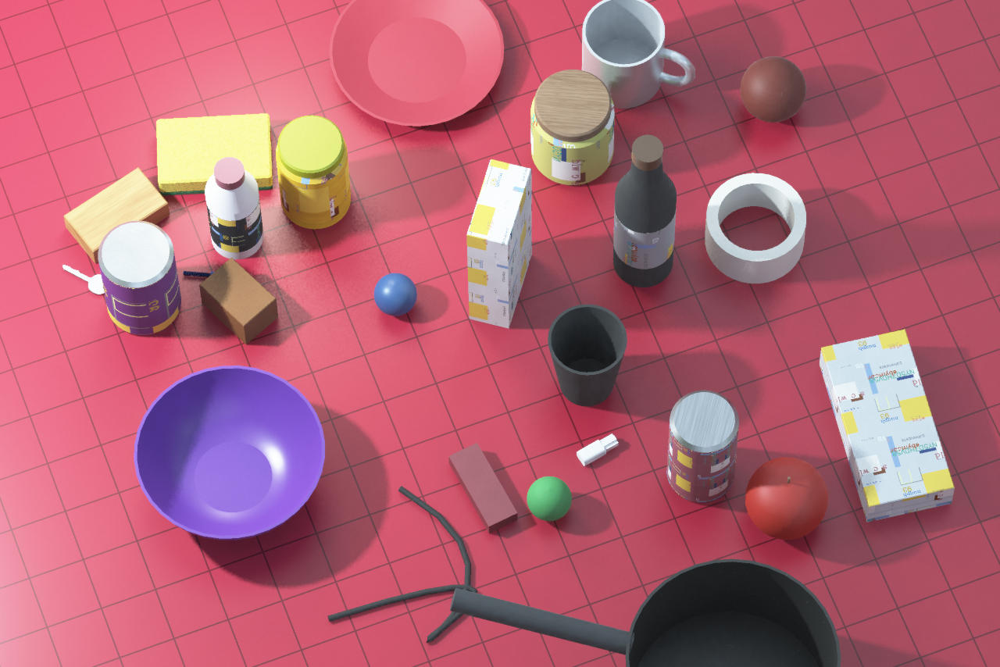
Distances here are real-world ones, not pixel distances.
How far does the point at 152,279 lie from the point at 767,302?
612 mm

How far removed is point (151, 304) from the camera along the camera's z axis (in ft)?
14.792

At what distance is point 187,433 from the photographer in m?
4.501

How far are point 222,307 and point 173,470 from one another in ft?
0.568

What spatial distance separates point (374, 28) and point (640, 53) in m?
0.273

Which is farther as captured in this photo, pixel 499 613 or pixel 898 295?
pixel 898 295

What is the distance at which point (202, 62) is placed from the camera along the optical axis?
4707 millimetres

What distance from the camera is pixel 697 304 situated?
457.7 centimetres

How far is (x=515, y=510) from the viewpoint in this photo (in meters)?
4.460

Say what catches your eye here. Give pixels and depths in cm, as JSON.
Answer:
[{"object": "can", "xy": [702, 446], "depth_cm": 437.3}]

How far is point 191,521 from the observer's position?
14.607ft

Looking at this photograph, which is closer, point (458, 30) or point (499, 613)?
point (499, 613)

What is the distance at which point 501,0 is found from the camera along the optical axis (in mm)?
4737

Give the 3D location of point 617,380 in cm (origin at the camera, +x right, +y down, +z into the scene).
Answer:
(11.6, 4.7, 454.0)

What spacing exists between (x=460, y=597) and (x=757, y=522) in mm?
326

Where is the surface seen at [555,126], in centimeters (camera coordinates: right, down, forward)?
(5.4, -20.4, 455.3)

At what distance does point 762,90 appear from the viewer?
461.8 cm
